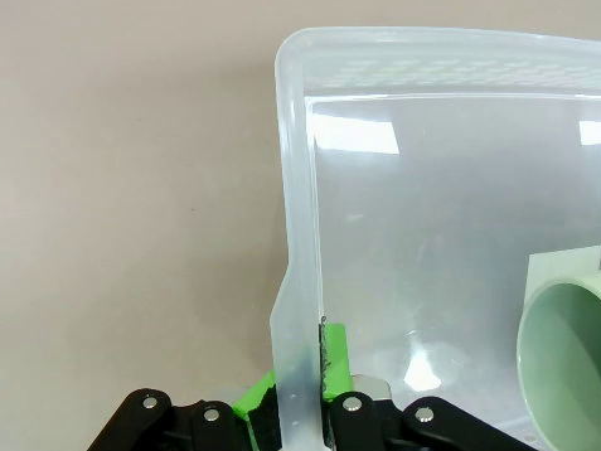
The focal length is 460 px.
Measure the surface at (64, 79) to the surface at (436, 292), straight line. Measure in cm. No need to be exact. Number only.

22

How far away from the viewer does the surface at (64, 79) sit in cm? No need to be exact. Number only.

21

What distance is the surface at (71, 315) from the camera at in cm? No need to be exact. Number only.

25

